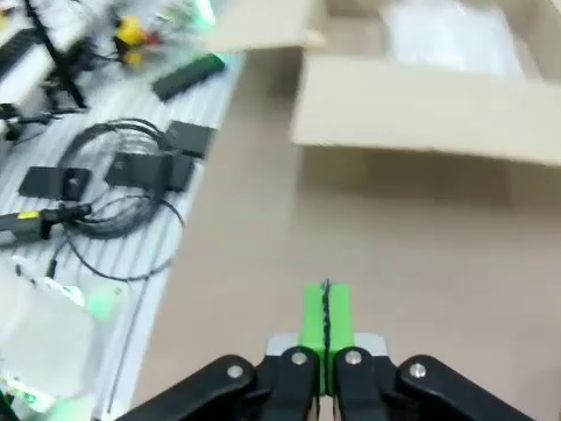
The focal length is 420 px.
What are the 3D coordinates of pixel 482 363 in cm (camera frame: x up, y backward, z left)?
(-14.0, -32.4, -17.8)

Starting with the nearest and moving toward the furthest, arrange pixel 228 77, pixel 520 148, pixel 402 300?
1. pixel 520 148
2. pixel 402 300
3. pixel 228 77

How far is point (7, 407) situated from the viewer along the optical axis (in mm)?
397

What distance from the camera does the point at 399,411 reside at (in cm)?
9.5

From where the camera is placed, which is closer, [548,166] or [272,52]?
[548,166]

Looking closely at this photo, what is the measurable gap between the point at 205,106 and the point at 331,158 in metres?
0.380

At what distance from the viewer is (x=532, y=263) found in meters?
0.371

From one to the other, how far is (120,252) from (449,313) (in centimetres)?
46.8

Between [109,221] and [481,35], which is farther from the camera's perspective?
[109,221]

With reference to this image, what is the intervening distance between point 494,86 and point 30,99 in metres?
0.938

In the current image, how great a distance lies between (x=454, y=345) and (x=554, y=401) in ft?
0.380

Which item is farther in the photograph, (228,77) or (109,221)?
(228,77)

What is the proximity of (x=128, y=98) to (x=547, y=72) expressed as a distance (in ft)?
2.529

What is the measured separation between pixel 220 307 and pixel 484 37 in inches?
18.58

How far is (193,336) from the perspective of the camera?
36.6 centimetres

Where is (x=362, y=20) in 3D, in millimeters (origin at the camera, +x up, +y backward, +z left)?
(312, -622, -132)

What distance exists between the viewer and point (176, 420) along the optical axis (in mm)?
83

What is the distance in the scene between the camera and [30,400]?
0.430 meters

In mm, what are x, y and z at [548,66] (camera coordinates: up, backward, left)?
(210, -498, -396)

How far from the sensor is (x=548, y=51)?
495 millimetres

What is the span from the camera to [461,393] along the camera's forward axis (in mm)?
85

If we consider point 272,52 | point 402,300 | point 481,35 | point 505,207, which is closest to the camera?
point 402,300

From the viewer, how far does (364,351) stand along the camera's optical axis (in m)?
0.106
